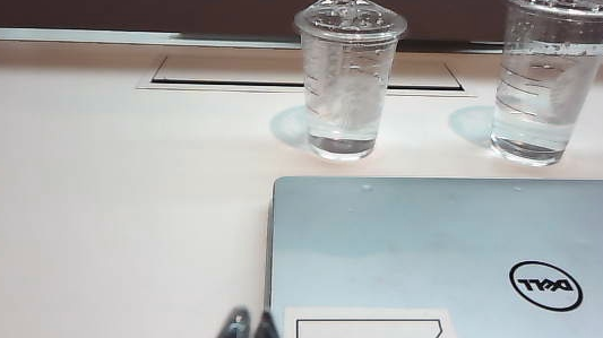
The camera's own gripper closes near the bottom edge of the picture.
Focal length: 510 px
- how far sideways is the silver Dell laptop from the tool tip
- right by 15.2 centimeters
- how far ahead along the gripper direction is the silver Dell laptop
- 17.2 centimeters
